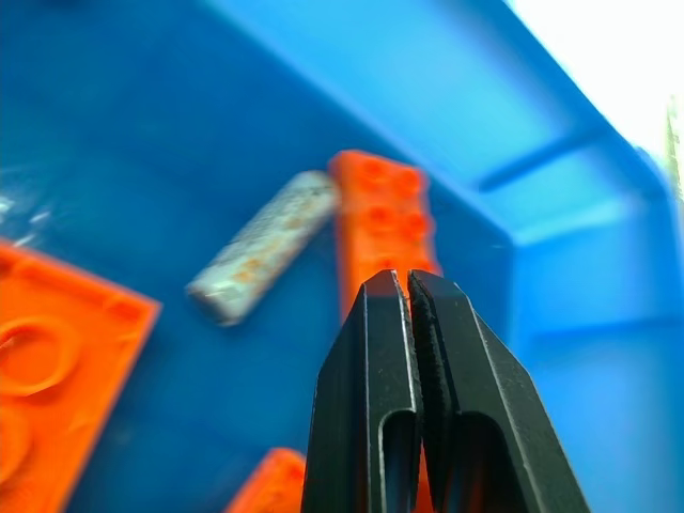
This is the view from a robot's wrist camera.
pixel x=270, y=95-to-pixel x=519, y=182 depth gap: 32 mm
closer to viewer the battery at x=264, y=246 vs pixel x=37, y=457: pixel x=37, y=457
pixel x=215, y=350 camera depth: 108 mm
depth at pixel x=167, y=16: 126 mm
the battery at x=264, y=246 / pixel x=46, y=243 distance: 51 mm
